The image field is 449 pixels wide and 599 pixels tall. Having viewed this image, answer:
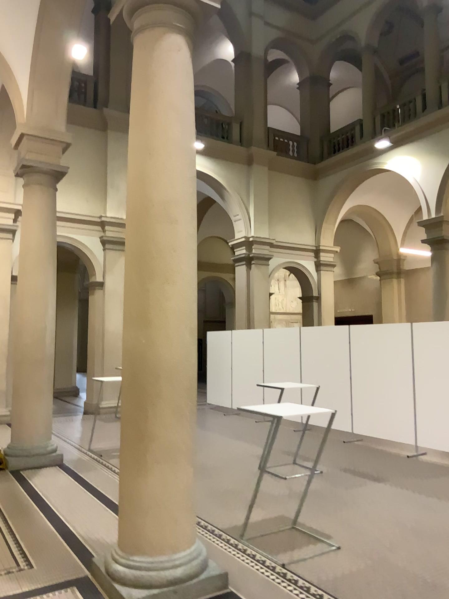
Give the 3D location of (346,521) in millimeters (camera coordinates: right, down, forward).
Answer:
(1105, 2061, 4480)

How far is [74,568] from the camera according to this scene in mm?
3623

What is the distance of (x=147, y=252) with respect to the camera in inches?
135

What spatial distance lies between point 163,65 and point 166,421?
2496 mm

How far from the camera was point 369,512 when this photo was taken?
4.69 metres

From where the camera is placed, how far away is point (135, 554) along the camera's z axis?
3293 mm

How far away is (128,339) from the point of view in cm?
345

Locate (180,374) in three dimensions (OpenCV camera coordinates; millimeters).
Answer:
(-295, 551, 3365)

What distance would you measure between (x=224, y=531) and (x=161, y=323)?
6.96 feet

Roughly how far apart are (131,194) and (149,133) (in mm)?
451

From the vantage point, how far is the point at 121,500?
3363 millimetres

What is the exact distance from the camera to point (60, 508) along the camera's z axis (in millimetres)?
4887

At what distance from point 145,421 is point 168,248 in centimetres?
118

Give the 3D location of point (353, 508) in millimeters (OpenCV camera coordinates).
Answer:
(1258, 2083, 4824)

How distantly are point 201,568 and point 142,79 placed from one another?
11.3 feet

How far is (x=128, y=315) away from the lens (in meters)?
3.47

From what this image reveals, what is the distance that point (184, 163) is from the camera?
3492 mm
